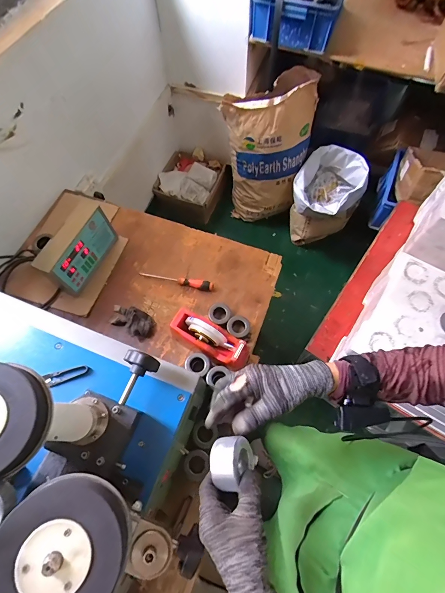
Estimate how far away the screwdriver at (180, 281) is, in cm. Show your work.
Opposite edges: (138, 274), (214, 287)
Actual span across the line of sight ≈ 22.3 cm
Apparent span = √((214 − 138)² + (287 − 274)²) = 77 px
Focal length ≈ 310 px
Distance = focal length × actual span ÷ apparent span = 310 × 22.3 ÷ 77 = 89.8 cm
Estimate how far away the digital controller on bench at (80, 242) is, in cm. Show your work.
Opposite edges: (104, 213), (53, 280)
Actual span across the line of sight ≈ 23.7 cm
Apparent span = √((104 − 53)² + (280 − 213)²) = 84 px
Distance = focal length × actual span ÷ apparent span = 310 × 23.7 ÷ 84 = 87.5 cm
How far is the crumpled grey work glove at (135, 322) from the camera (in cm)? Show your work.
Opposite edges: (113, 310), (154, 332)
Actual span across the line of sight ≈ 12.7 cm
Apparent span = √((154 − 113)² + (332 − 310)²) = 47 px
Distance = focal length × actual span ÷ apparent span = 310 × 12.7 ÷ 47 = 83.8 cm
